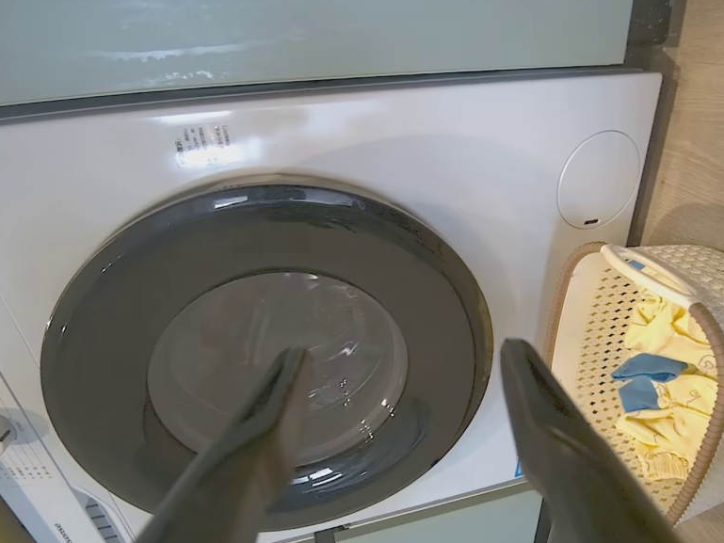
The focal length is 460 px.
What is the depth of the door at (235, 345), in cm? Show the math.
Actual size ~ 46.0 cm
Endpoints: (52, 318), (486, 383)
Apparent size = sqrt((486 - 52)**2 + (383 - 318)**2) = 439 px
Depth = focal length * actual size / apparent size = 460 * 46.0 / 439 = 48.2 cm
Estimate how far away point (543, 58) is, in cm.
45.0
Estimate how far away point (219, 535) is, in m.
0.07
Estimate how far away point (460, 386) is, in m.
0.58
